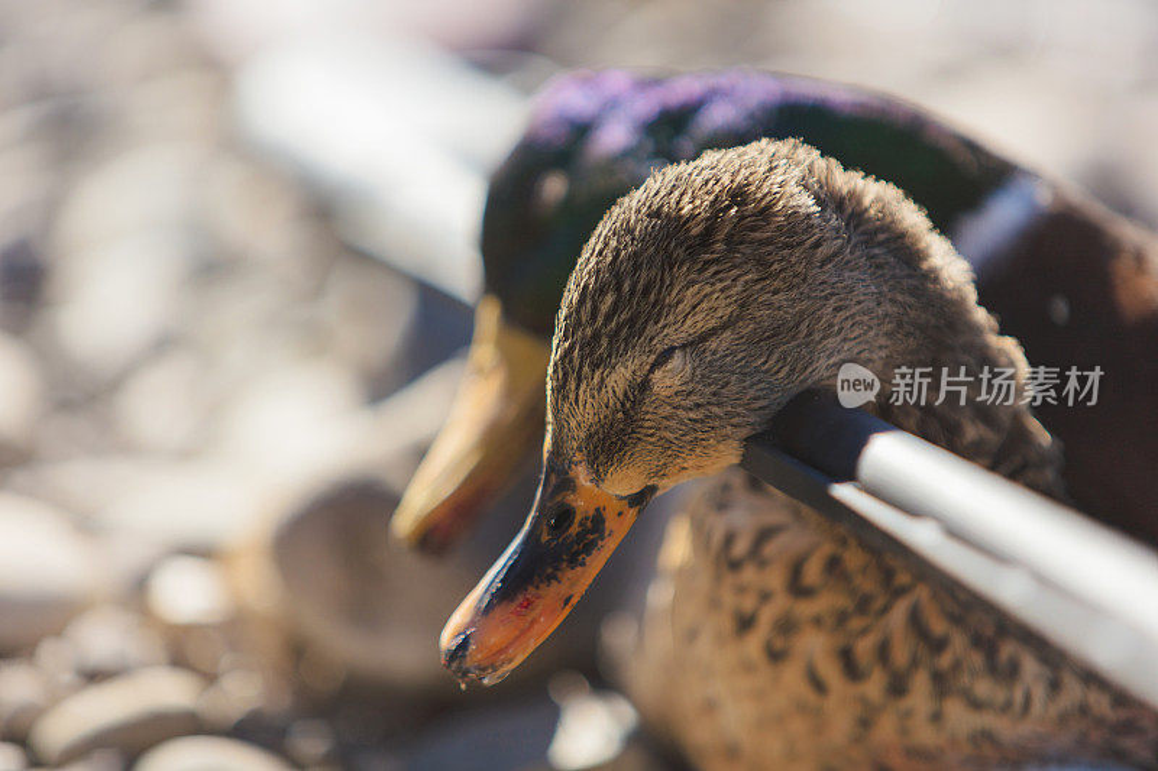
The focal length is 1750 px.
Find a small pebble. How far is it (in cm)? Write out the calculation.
Pixel: (119, 715)
Edges: (29, 742), (203, 689)
Size in the image = sqrt((203 - 29)**2 + (742 - 689)**2) = 182 px
Actual size ~ 3.9 cm
Depth = focal length * actual size / size in the image = 1750 * 3.9 / 182 = 37.5 cm
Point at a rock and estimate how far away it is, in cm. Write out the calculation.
Pixel: (364, 586)
Edges: (301, 502), (442, 686)
Size in the image = sqrt((442 - 301)**2 + (686 - 502)**2) = 232 px
Actual size ~ 5.2 cm
Depth = focal length * actual size / size in the image = 1750 * 5.2 / 232 = 39.2 cm
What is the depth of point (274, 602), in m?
0.396
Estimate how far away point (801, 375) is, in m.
0.268
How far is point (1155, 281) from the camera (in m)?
0.327
